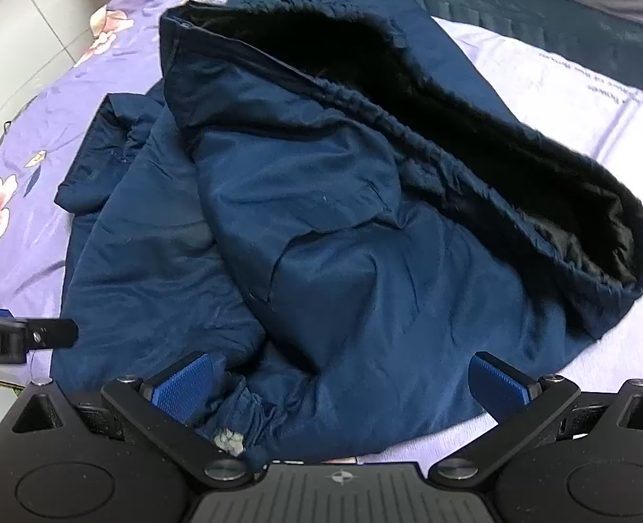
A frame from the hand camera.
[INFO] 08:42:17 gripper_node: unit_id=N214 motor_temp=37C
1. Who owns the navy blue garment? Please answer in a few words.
The photo cannot tell.
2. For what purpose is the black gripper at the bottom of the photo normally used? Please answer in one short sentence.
It is normally used to grasp and move objects.
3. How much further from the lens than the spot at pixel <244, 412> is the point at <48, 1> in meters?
about 0.544 m
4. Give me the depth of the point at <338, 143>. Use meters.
about 0.289 m
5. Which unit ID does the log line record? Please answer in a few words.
Unit ID N214
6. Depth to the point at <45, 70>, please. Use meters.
about 0.914 m
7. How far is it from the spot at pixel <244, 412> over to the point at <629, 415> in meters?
about 0.200 m
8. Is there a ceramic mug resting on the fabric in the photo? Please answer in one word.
No
